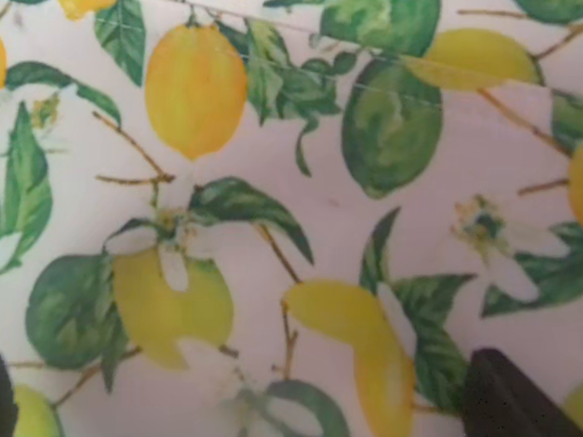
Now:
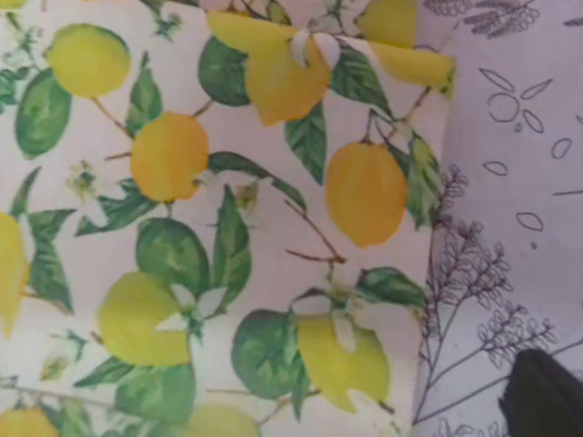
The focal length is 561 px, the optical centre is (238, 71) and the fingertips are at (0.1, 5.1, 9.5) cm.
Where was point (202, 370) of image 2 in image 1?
out of view
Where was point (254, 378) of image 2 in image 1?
out of view
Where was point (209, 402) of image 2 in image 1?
[460, 27]
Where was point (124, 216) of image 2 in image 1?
out of view
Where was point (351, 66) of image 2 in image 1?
out of view
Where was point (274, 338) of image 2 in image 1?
out of view
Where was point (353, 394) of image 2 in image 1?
out of view
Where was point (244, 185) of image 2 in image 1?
out of view
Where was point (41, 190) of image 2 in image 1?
out of view
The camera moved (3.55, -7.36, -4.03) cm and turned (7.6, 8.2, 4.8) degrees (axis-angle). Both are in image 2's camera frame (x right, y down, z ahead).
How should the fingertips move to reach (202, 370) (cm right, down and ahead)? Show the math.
In image 1: out of view, so can't triangulate
Depth by eye ≈ 14.6 cm
Right of the camera ≈ -0.9 cm
Down from the camera ≈ 7.3 cm
Offset = (right, down, depth) - fingertips = (-0.9, 7.3, 14.6) - (0.1, 5.1, 9.5) = (-1.0, 2.2, 5.1) cm
Between the fingers? no
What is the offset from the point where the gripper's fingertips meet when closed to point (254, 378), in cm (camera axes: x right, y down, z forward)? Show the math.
In image 1: out of view, so can't triangulate
Depth by eye ≈ 14.4 cm
Right of the camera ≈ 0.4 cm
Down from the camera ≈ 7.4 cm
Offset = (right, down, depth) - fingertips = (0.4, 7.4, 14.4) - (0.1, 5.1, 9.5) = (0.3, 2.3, 4.9) cm
Between the fingers? no
